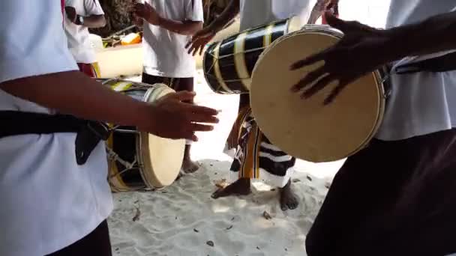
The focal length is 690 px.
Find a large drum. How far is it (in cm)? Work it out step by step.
Location: (310, 113)
Opposite edges: (261, 56), (364, 146)
Apparent size = sqrt((364 - 261)^2 + (146 - 56)^2) = 137 px
True size: about 36.0 cm
Depth = focal length * true size / apparent size = 690 * 36.0 / 137 = 181.3 cm
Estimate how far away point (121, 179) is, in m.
1.721
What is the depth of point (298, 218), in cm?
264.3
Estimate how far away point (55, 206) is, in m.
1.432
